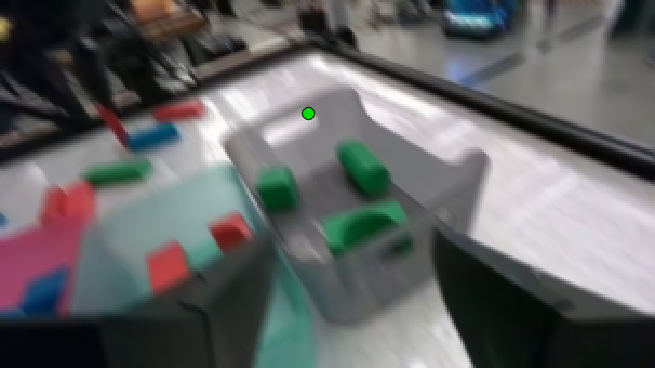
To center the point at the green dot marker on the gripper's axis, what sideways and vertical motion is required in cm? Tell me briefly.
Shift 3.0 cm to the left and 0.1 cm up.
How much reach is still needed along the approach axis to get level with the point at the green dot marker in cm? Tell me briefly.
25.0 cm ahead.
